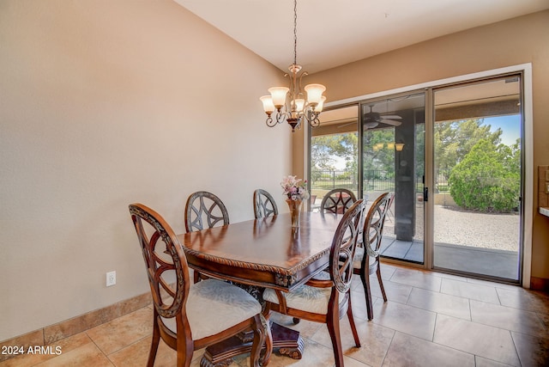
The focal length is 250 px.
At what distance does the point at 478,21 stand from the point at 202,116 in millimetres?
3288

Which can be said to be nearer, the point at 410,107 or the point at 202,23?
the point at 202,23

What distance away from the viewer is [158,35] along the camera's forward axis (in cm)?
240

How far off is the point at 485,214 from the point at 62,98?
4409 millimetres

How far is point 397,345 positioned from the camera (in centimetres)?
178

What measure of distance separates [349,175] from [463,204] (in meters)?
1.51

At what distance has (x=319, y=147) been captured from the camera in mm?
4328

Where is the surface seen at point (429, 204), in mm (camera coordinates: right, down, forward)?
(2031, 281, 3268)

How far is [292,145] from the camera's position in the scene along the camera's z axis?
14.5 feet

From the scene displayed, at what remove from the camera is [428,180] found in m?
3.26

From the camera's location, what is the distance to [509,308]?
2.28m

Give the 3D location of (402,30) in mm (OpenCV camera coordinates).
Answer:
(1536, -1829, 2984)

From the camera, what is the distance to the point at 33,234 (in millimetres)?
1726

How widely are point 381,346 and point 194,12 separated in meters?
3.54

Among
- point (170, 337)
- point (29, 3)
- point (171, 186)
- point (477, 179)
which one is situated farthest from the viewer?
point (477, 179)

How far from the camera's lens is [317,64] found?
3877 millimetres

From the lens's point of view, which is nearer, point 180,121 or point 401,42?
point 180,121

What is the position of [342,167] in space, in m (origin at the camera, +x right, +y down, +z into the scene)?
(1.12, -0.27, 4.08)

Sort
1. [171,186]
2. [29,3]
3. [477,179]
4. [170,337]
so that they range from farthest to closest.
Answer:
[477,179] > [171,186] > [29,3] > [170,337]

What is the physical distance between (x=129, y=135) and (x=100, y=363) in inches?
67.0

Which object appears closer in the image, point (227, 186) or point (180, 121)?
point (180, 121)

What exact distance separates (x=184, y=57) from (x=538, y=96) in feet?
12.4

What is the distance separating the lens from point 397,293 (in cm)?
259
